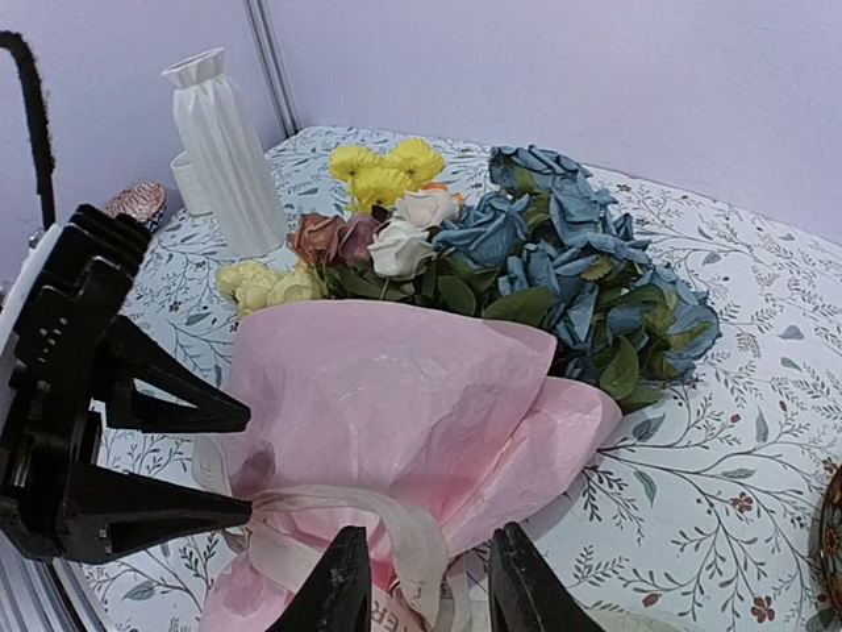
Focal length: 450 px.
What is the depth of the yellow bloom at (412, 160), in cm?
48.8
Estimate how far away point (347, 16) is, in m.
0.595
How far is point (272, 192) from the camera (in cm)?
48.3
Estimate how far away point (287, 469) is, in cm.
20.7
